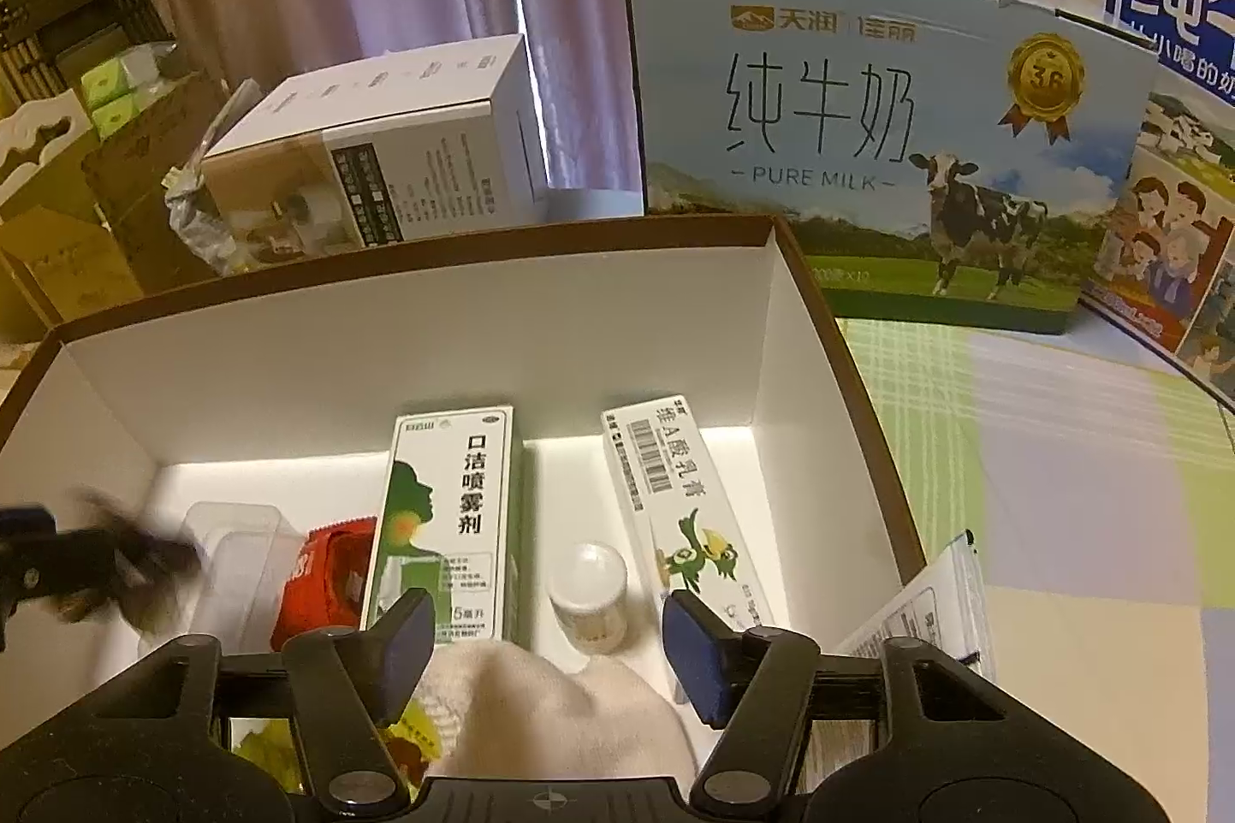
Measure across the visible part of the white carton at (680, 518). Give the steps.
Real size: about 3.5 cm
Edge pixels: (646, 530), (730, 502)
Size in pixels = sqrt((730 - 646)^2 + (530 - 502)^2) = 89 px
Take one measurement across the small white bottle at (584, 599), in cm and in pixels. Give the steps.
Real size: about 2.5 cm
Edge pixels: (552, 602), (627, 596)
Size in pixels = sqrt((627 - 552)^2 + (602 - 596)^2) = 75 px
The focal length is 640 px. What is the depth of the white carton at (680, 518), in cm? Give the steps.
Distance = focal length * real size / size in pixels = 640 * 3.5 / 89 = 25.2 cm
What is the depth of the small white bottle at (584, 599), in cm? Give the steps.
Distance = focal length * real size / size in pixels = 640 * 2.5 / 75 = 21.3 cm
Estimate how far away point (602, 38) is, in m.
1.085
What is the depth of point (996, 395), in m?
0.288
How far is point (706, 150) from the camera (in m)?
0.275
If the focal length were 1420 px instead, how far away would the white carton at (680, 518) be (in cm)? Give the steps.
Distance = focal length * real size / size in pixels = 1420 * 3.5 / 89 = 55.8 cm
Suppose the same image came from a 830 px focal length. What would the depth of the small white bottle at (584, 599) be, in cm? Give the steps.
Distance = focal length * real size / size in pixels = 830 * 2.5 / 75 = 27.7 cm
